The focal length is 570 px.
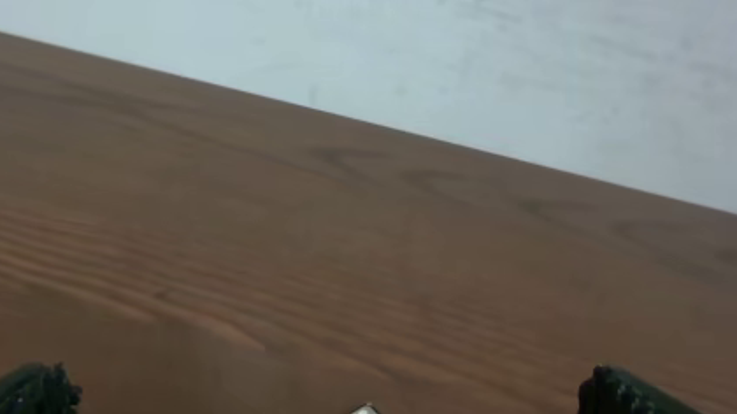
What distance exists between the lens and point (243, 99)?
0.590 m

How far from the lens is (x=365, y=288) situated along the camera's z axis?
384mm

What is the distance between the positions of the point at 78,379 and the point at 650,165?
591 mm

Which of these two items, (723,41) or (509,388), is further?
(723,41)

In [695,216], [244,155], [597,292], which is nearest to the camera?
[597,292]

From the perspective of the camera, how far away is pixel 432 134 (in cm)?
62.6

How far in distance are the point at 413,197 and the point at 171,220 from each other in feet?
0.692

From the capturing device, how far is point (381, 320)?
362 mm

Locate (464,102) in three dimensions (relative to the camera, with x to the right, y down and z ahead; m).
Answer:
(0.099, -0.110, 0.607)

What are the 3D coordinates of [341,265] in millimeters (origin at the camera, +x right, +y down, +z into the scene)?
(-20, 41, 398)

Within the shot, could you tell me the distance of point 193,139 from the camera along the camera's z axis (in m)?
0.492

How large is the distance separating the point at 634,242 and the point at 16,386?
21.45 inches

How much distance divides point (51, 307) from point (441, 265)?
0.261 m

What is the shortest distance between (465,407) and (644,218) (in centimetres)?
36.3

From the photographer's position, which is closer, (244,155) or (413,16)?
(244,155)

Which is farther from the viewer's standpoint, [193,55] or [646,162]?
[646,162]

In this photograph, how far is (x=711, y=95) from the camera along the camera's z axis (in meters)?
0.596

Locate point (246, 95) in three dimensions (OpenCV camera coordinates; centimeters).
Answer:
(-13.0, -11.8, 59.7)

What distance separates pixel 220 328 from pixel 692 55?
1.716 feet

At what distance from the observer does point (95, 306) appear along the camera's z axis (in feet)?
1.009

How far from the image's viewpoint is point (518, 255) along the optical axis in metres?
0.470

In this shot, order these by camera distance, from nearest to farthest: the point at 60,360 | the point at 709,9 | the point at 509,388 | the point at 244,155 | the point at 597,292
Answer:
1. the point at 60,360
2. the point at 509,388
3. the point at 597,292
4. the point at 244,155
5. the point at 709,9

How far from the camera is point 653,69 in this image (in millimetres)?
584
